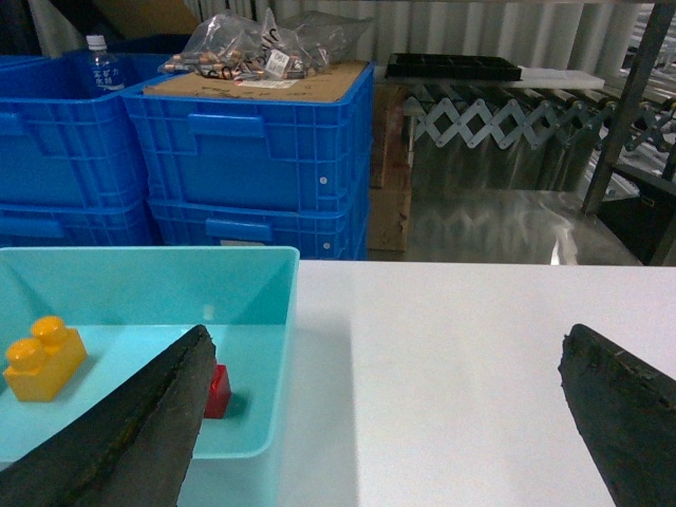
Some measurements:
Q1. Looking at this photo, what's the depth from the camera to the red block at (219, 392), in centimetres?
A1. around 36.1 cm

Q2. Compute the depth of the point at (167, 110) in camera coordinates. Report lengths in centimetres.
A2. around 57.7 cm

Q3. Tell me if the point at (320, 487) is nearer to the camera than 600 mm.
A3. yep

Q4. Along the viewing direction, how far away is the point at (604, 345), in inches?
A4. around 3.4 in

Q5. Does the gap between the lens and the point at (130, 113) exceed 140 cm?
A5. nope

